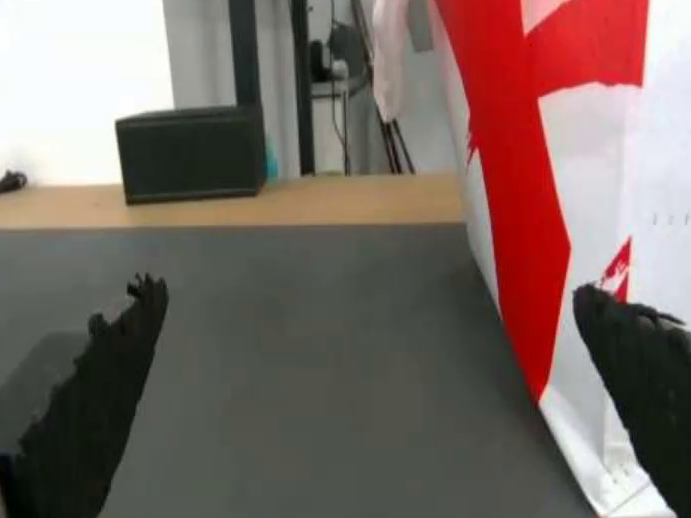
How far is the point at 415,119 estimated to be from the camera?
3022 millimetres

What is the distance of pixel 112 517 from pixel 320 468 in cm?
10.3

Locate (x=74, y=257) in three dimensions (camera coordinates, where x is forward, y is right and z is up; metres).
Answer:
(0.537, -0.306, 0.002)

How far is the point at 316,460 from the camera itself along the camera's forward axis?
25.3cm

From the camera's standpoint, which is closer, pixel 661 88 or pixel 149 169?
pixel 661 88

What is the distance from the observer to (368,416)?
281 mm

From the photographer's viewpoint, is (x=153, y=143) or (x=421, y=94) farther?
(x=421, y=94)

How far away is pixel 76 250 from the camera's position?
21.95 inches

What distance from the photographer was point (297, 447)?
0.861 ft

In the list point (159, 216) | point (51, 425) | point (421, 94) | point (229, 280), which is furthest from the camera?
point (421, 94)

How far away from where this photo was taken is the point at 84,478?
0.278ft

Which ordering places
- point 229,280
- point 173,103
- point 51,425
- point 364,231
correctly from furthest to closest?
point 173,103
point 364,231
point 229,280
point 51,425

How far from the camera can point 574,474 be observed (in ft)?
0.746

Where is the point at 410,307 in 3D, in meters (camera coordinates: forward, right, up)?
(0.392, 0.052, -0.030)

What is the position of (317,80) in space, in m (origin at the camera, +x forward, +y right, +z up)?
(2.162, -0.126, 0.585)

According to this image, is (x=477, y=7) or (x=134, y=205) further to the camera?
(x=134, y=205)

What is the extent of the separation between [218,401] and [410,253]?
0.834 feet

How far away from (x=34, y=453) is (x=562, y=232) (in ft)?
0.661

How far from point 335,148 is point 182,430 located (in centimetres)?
177.6

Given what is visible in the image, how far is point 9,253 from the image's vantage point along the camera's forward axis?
563 millimetres

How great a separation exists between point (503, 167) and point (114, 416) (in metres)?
0.195

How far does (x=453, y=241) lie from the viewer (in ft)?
1.698
